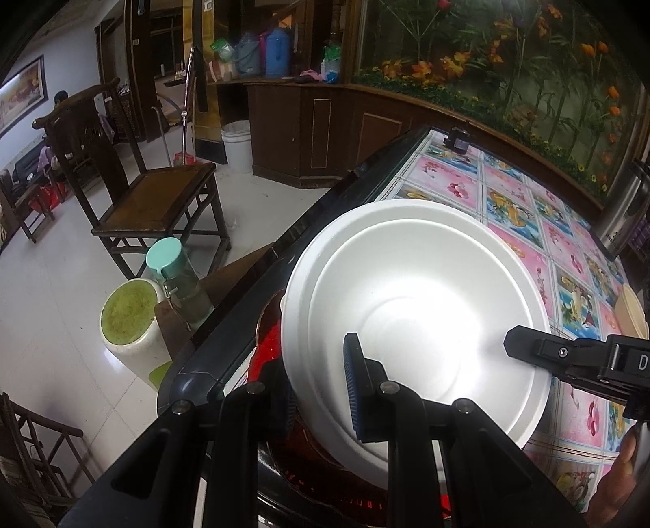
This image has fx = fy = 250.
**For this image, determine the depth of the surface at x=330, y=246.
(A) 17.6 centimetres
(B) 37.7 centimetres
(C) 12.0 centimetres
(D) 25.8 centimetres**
C

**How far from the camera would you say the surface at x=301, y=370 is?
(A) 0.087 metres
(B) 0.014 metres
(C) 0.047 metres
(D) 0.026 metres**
A

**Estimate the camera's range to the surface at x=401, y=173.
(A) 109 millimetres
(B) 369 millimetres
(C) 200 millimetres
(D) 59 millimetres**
B

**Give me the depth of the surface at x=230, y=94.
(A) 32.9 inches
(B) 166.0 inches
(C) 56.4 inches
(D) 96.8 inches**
C

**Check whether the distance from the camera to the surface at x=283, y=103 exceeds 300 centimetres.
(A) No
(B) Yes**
A

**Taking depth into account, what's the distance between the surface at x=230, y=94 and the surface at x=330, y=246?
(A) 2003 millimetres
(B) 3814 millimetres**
A

